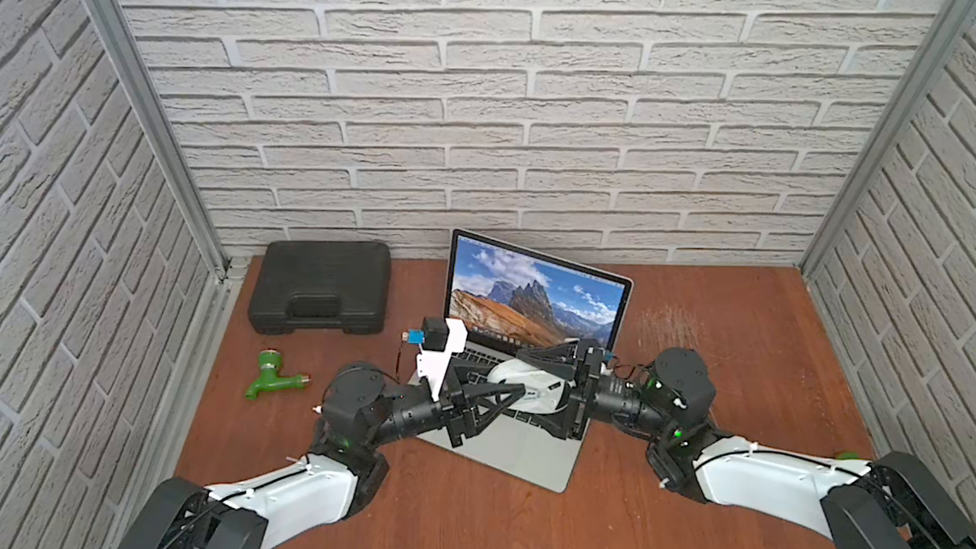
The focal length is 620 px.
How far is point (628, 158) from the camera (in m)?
1.09
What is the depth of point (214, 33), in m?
0.91
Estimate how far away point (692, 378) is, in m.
0.67
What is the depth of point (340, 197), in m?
1.15
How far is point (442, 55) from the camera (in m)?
0.94
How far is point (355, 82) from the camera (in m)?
0.97
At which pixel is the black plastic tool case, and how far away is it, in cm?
(300, 279), 113.1 cm
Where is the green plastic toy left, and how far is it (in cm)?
(271, 377), 104.3 cm
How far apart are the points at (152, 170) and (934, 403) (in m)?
1.28
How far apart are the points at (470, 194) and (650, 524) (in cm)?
64.3
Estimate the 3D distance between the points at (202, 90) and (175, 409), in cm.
53.3
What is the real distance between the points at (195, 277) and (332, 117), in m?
0.44
